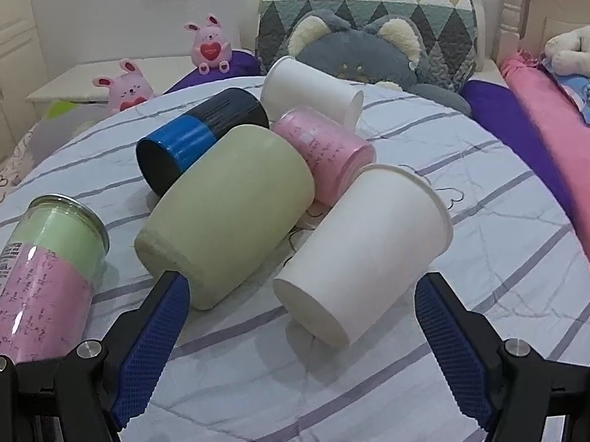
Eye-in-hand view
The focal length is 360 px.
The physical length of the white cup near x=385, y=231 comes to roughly 9.7 centimetres.
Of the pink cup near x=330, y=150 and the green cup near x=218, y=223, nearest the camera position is the green cup.
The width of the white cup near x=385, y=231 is 5.6 centimetres.
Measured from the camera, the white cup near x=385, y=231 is 17.0 centimetres away.
